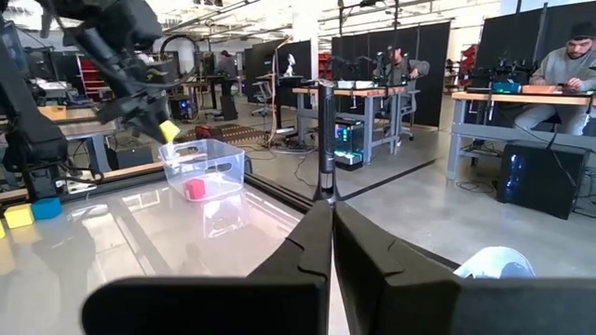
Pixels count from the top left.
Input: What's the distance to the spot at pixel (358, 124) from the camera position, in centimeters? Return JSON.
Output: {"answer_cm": 337.2}
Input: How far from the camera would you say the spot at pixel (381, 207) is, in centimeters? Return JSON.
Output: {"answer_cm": 241.1}
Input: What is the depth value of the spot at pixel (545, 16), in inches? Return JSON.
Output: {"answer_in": 104.6}
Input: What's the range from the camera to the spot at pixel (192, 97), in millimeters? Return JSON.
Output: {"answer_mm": 4691}
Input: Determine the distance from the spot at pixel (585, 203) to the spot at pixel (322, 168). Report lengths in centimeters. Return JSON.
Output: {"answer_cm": 196.7}
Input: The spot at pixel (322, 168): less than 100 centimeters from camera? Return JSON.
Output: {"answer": false}
